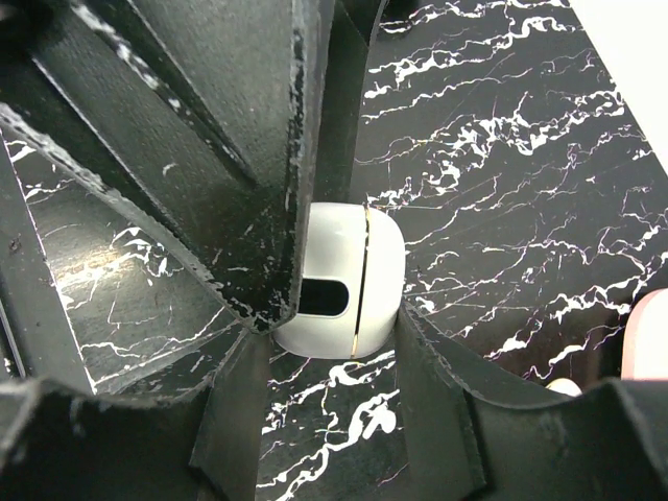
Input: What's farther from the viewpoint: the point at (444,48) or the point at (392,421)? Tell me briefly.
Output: the point at (444,48)
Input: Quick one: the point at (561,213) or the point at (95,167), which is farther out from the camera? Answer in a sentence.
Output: My answer is the point at (561,213).
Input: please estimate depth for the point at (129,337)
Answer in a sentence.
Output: It's about 31.9 centimeters away.
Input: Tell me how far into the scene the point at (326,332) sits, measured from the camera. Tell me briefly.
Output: 13.2 centimeters, roughly.
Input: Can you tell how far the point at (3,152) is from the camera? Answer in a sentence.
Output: It's about 32.6 centimeters away.
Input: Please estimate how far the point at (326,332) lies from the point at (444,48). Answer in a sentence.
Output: It's about 46.4 centimeters.
